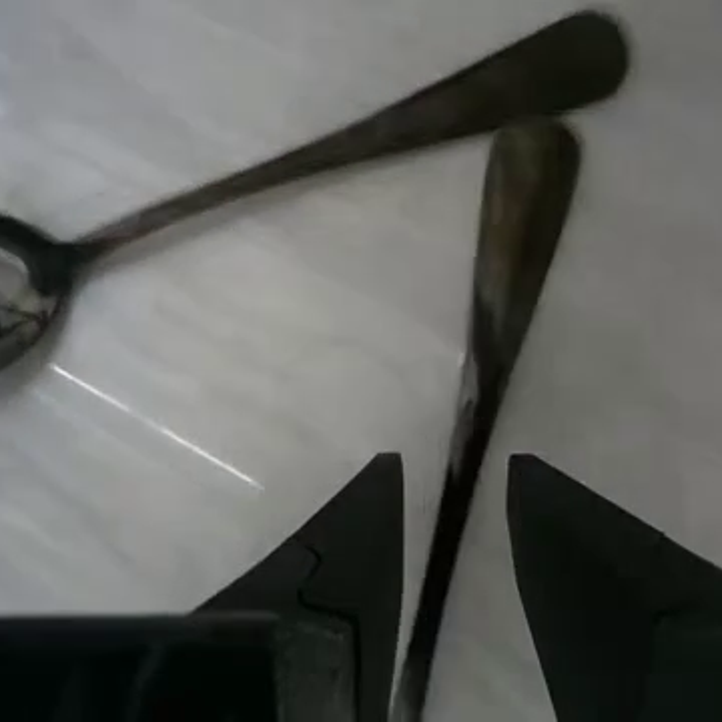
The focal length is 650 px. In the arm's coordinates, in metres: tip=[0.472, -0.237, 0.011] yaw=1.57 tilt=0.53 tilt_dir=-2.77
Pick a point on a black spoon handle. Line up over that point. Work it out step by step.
Black spoon handle: at (556, 71)
Where the gripper would land: (465, 478)
Offset right in the picture ≈ 0.019 m
Offset up in the picture ≈ 0.075 m
Picture right, in the arm's axes = (cos(yaw), sin(yaw)) = (cos(1.57), sin(1.57)) = (0.001, 1.000)
Picture up, in the arm's axes = (-sin(yaw), cos(yaw)) = (-1.000, 0.001)
Move = offset right · picture right + offset up · picture up = 0.019 · (0.001, 1.000) + 0.075 · (-1.000, 0.001) = (-0.075, 0.019) m
New position = tip + move = (0.472, -0.237) + (-0.075, 0.019) = (0.397, -0.218) m
Distance to move = √((-0.075)² + 0.019²) = 0.077 m
Already lined up (within 0.02 m)? 0.077 ≥ 0.02, so no
